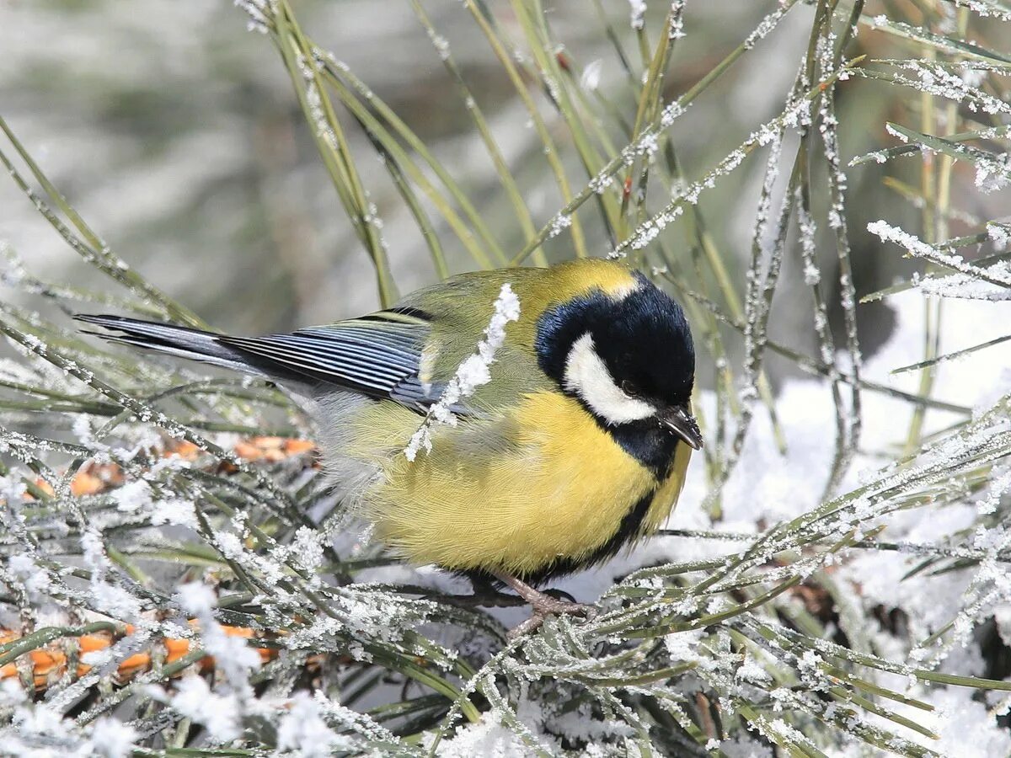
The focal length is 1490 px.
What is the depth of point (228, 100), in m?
0.38
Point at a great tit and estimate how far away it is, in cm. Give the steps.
Position in the image: (510, 436)
Opposite edges: (81, 315), (698, 441)
Apparent size = √((698 − 81)² + (441 − 315)²) = 630 px
True size ≈ 12.7 cm
Depth = focal length × true size ÷ apparent size = 1490 × 12.7 ÷ 630 = 30.0 cm
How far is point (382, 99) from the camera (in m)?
0.37
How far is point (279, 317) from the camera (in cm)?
38.1
